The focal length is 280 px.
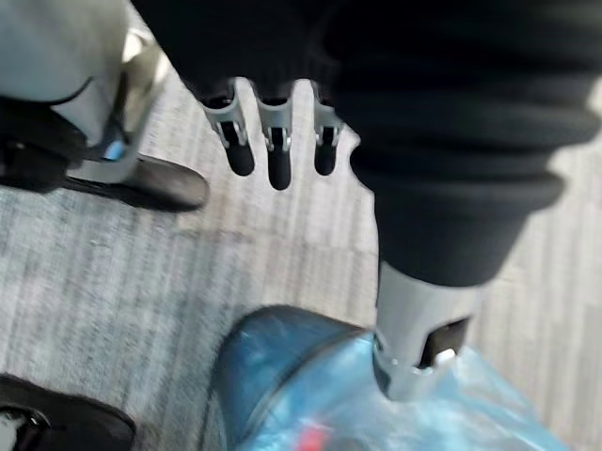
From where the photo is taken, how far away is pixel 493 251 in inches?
2.15

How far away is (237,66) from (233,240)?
0.391m

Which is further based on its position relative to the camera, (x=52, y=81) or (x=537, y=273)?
(x=537, y=273)

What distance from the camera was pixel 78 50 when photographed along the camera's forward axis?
8.5 centimetres

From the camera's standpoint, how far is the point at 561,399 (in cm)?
76.9

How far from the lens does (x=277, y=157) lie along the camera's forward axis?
6.26 inches

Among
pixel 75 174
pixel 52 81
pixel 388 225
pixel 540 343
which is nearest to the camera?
pixel 388 225

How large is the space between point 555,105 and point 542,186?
13 millimetres

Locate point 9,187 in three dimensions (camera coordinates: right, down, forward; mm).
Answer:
(-105, -16, 99)

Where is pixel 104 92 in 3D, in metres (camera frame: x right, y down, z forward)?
(-0.076, -0.053, 0.106)

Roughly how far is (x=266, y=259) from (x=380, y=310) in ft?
1.298

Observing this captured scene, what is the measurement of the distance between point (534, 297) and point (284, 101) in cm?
87.7

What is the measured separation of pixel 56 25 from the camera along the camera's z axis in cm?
7.4

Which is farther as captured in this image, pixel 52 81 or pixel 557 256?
pixel 557 256

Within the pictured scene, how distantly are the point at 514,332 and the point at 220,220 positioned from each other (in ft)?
2.395

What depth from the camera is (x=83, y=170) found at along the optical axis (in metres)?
0.133

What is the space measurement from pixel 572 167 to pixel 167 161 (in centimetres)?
108.7

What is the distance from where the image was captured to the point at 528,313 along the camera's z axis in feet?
2.356

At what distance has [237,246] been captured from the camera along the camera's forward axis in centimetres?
44.3

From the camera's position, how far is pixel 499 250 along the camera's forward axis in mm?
55

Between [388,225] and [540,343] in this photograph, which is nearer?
[388,225]

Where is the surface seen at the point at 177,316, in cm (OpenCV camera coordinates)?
(-19.1, 11.8, 41.0)

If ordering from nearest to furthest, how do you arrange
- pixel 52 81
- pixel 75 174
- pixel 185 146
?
1. pixel 52 81
2. pixel 75 174
3. pixel 185 146
